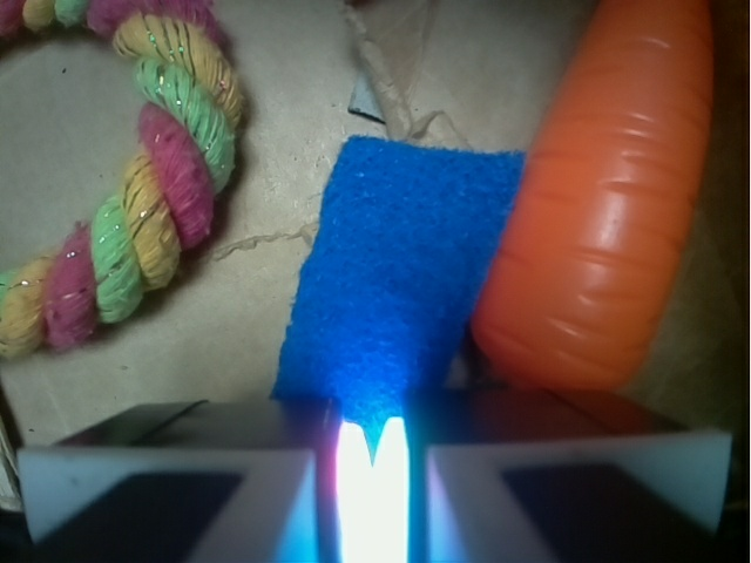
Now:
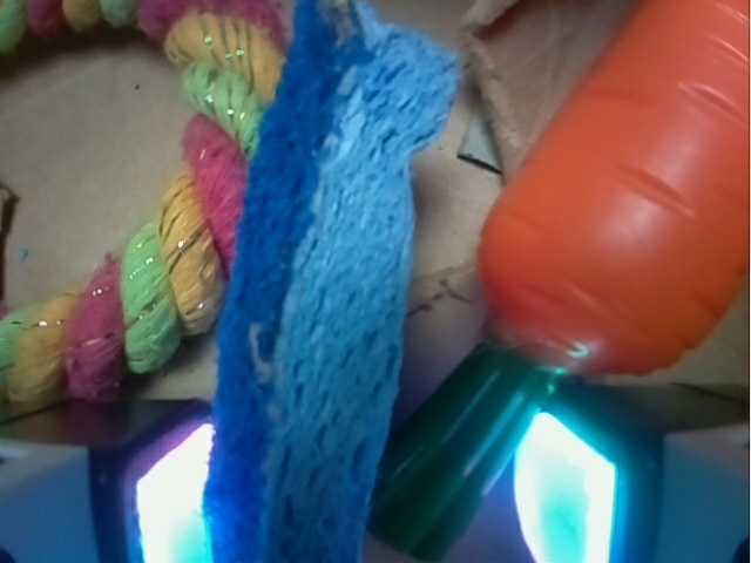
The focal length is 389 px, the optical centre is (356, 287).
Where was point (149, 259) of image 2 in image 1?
[116, 227]
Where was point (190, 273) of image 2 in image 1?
[151, 238]
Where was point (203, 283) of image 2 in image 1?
[162, 246]
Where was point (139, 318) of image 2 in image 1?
[108, 275]
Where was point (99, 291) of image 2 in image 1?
[72, 254]
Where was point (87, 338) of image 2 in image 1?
[64, 293]
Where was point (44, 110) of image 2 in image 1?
out of view
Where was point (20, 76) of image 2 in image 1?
out of view
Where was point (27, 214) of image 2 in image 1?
out of view
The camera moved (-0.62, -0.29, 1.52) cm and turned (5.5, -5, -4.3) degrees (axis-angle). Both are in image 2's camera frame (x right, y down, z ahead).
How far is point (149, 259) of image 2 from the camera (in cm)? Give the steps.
Same point in image 1: (116, 227)
Lens distortion: too large to triangulate
Estimated depth ≈ 5.4 cm
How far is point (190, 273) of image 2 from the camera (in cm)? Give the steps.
Same point in image 1: (151, 238)
Lens distortion: small
Without the rotation = (151, 238) rotated by (-5.5, 5, 4.3) degrees = (197, 264)
Shift in y = 264 − 273 = -9 px, too small to triangulate
Estimated depth ≈ 5.5 cm
